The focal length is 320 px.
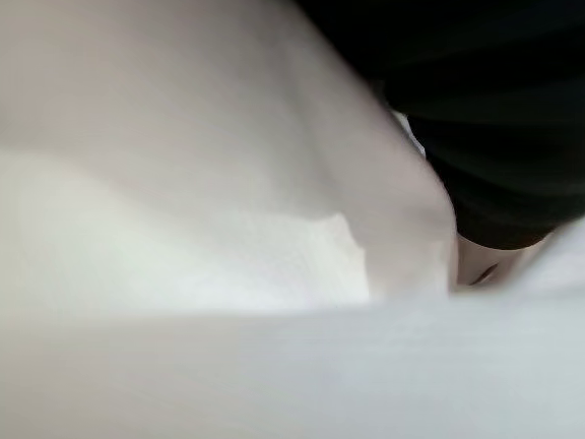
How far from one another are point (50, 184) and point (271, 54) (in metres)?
0.051

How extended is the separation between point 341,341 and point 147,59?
7.2 centimetres

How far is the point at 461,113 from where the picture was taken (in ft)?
0.166

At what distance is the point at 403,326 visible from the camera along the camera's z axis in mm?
76

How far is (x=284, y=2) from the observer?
64 millimetres

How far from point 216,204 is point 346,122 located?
34 mm

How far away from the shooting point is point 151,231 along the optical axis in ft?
0.228

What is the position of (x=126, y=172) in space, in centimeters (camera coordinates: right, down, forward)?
(-3.4, -1.0, 6.8)

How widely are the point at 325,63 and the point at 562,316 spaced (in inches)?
3.33

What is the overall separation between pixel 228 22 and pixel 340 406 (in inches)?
3.23

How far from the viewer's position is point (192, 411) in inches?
2.68

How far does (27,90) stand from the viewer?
0.210ft

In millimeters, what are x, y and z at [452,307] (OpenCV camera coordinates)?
(43, 23, 80)

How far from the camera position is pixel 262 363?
71 mm

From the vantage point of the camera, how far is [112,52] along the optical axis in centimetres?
6.4

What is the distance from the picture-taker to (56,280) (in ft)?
0.221

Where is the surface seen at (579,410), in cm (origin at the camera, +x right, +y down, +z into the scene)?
(6.1, 4.1, 6.0)

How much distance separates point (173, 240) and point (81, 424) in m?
0.046
